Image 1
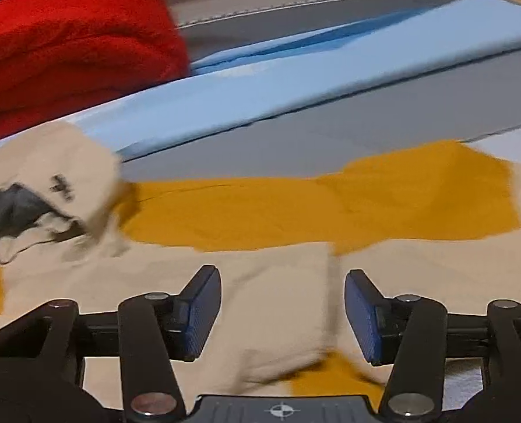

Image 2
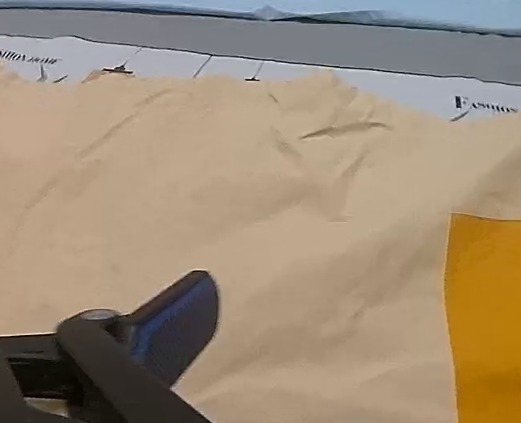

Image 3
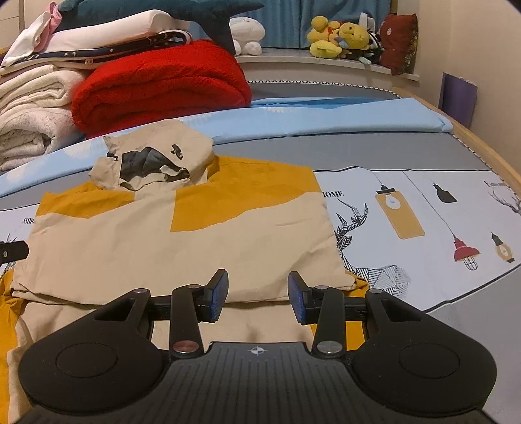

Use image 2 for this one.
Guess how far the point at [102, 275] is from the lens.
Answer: About 32.4 cm.
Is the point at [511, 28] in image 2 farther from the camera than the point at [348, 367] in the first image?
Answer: Yep.
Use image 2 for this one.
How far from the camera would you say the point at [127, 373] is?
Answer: About 8.1 cm.
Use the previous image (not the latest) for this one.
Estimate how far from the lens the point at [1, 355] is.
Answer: About 8.3 cm.
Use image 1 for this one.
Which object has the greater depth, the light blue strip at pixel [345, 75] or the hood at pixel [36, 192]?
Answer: The light blue strip.
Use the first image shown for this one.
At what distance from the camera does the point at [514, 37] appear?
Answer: About 66.8 cm.
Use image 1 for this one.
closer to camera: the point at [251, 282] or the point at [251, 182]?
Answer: The point at [251, 282].
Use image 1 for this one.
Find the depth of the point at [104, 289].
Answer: About 37.3 cm.
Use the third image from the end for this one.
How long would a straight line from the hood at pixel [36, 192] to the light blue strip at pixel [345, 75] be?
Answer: About 47.6 cm.
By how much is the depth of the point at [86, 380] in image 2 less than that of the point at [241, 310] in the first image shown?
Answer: 24.8 cm.
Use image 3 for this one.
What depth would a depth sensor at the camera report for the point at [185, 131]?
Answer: About 50.1 cm.
